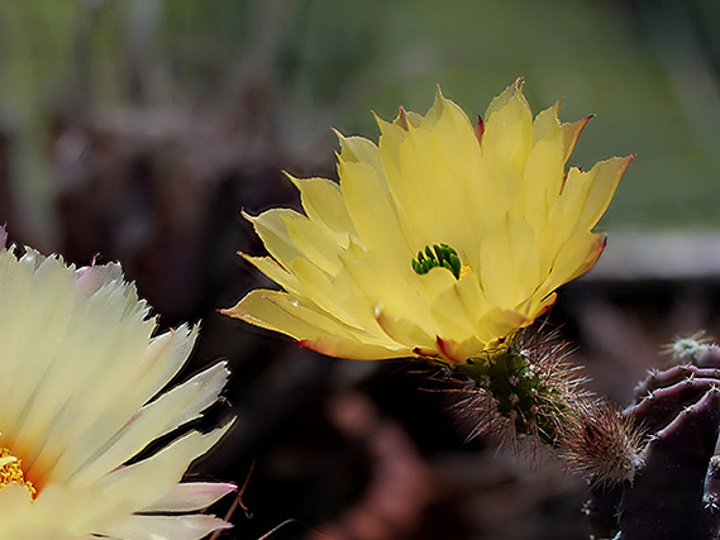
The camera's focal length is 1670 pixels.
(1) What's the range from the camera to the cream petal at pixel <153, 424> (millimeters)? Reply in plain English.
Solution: From the lens, the cream petal at pixel <153, 424> is about 266mm away.
